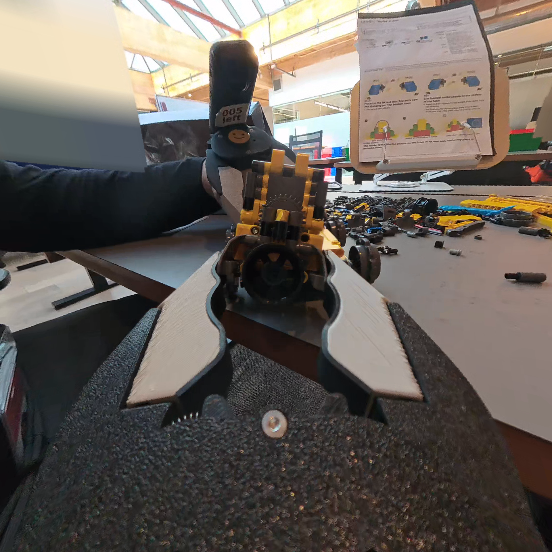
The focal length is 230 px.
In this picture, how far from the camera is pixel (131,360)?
Around 70 mm.

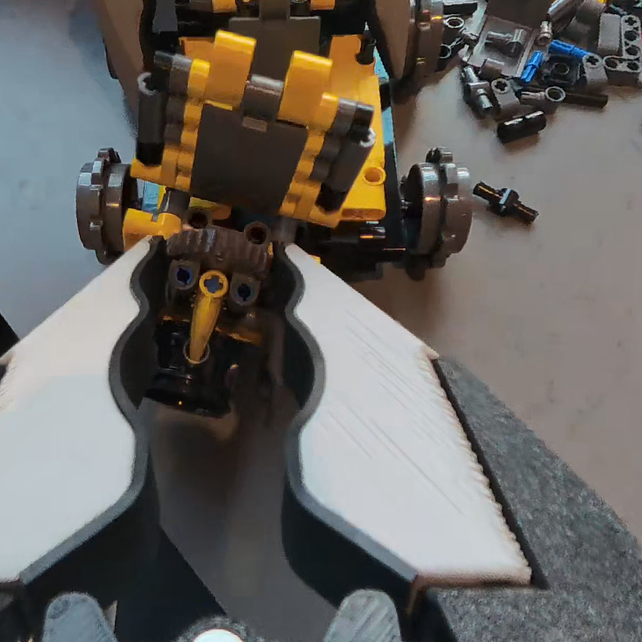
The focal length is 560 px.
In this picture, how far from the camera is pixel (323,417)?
Around 86 mm.

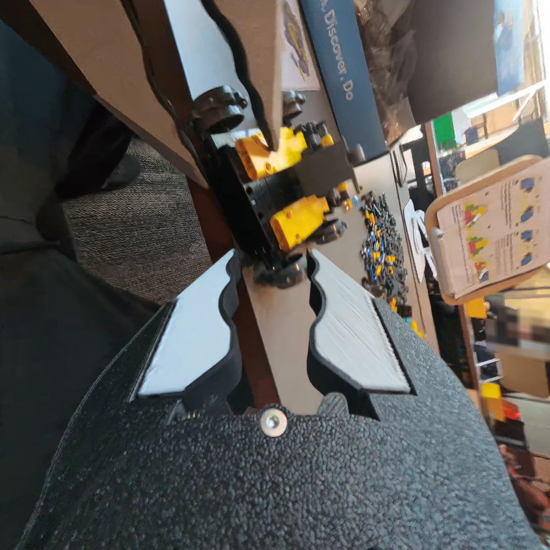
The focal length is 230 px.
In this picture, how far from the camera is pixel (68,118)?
Around 184 mm.

